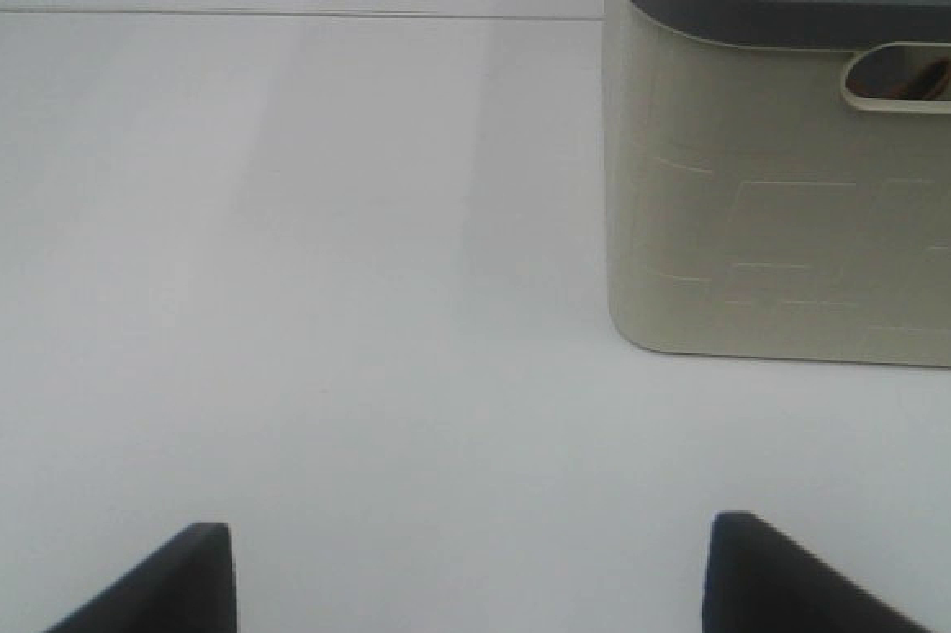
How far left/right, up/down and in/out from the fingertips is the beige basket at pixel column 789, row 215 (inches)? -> Right: 5.9 inches, then up: 0.2 inches, then forward: 10.2 inches
